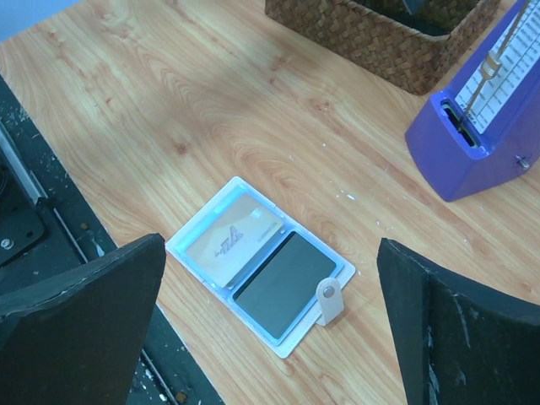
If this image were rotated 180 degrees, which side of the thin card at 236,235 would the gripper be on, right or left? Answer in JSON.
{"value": "left"}
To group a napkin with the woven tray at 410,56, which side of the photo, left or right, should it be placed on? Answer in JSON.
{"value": "right"}
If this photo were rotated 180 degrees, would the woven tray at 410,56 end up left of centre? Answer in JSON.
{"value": "yes"}
